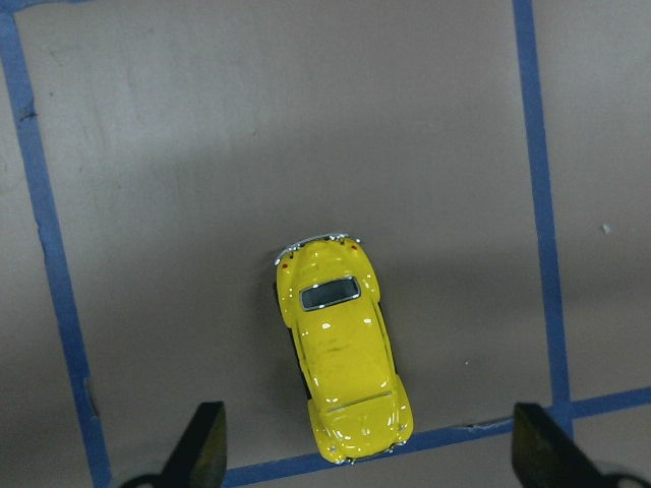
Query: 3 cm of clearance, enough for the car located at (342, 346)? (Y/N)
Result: N.
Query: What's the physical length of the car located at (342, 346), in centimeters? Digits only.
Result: 10.0
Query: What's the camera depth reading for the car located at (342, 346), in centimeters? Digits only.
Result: 20.1
